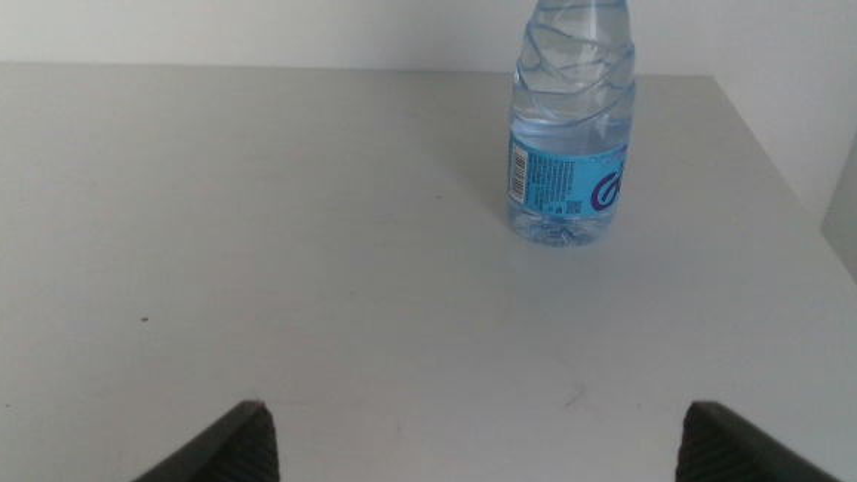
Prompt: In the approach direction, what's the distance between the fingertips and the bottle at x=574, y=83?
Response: 9.5 in

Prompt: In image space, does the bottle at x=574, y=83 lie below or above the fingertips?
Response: above

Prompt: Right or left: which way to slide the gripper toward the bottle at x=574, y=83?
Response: right

